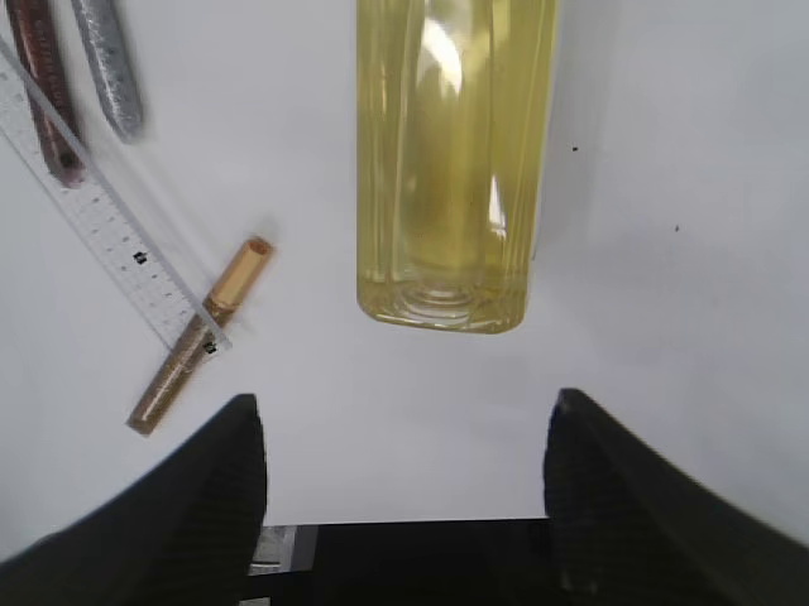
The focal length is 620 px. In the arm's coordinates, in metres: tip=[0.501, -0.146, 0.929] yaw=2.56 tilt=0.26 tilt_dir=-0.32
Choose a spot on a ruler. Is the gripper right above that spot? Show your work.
Ruler: pixel (101, 215)
Going straight down, the gripper lands at: (465, 230)
Offset right in the picture ~ -0.161 m
Offset up in the picture ~ -0.024 m (as if seen from straight overhead; perspective puts the point's pixel above the landing spot)
Picture right, in the arm's axes = (cos(yaw), sin(yaw)) = (cos(2.56), sin(2.56)) = (-0.836, 0.549)
Picture up, in the arm's axes = (-sin(yaw), cos(yaw)) = (-0.549, -0.836)
Move = offset right * picture right + offset up * picture up = -0.161 * (-0.836, 0.549) + (-0.024) * (-0.549, -0.836) = (0.148, -0.068) m
Target = tip + move = (0.501, -0.146) + (0.148, -0.068) = (0.649, -0.214) m
Length of the move = sqrt(0.148**2 + (-0.068)**2) = 0.163 m
Lined up (within 0.02 m)? 0.163 >= 0.02, so no
